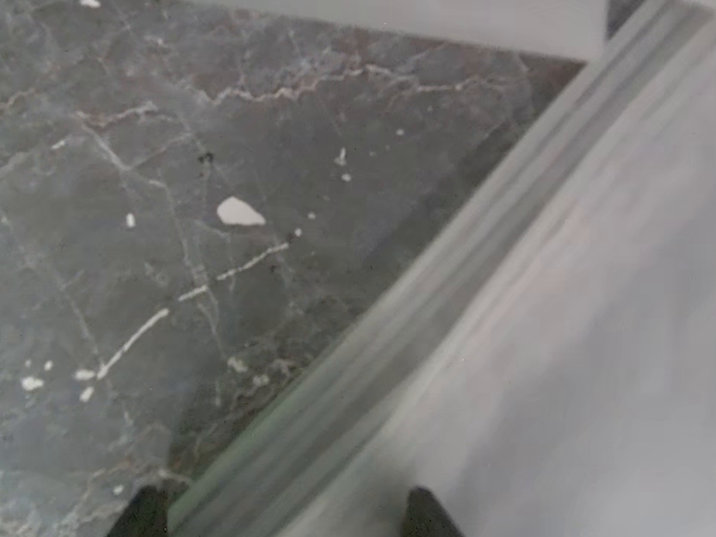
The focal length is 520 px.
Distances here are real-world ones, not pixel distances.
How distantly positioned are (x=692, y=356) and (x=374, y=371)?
5.7 centimetres

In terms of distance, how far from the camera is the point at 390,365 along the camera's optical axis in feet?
0.332

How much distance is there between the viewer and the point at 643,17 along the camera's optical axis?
102 mm

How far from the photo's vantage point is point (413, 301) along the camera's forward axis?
10.1cm

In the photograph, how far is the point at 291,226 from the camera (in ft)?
0.324

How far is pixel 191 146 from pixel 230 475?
59 millimetres

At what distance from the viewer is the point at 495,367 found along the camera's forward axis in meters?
0.103

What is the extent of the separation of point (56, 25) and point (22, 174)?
28 mm

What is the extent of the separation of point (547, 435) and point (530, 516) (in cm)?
1.4

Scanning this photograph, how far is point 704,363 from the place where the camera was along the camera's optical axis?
4.12 inches

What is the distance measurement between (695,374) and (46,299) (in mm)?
121

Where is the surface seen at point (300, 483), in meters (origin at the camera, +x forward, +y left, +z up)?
(0.101, 0.012, -0.037)

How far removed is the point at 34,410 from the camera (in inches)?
3.75

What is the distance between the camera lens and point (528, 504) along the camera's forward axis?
104mm

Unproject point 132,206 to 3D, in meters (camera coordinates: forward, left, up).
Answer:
(0.096, 0.044, 0.011)

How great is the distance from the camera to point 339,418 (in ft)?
0.331

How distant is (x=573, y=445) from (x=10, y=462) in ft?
0.344

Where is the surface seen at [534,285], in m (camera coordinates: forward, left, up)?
(0.103, -0.032, -0.002)
